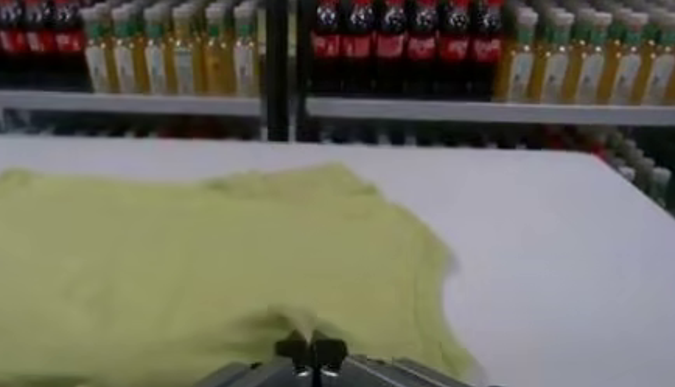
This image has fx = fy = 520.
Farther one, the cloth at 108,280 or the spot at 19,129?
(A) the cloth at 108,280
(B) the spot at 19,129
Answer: B
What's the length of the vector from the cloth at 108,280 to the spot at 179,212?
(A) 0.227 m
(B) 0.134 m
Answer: B
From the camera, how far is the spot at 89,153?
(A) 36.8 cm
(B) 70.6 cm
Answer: B
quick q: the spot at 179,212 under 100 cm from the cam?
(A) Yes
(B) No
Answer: A
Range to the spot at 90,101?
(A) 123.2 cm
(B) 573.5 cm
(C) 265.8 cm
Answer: A
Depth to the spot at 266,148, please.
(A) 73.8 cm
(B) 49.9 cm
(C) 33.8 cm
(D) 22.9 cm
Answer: A
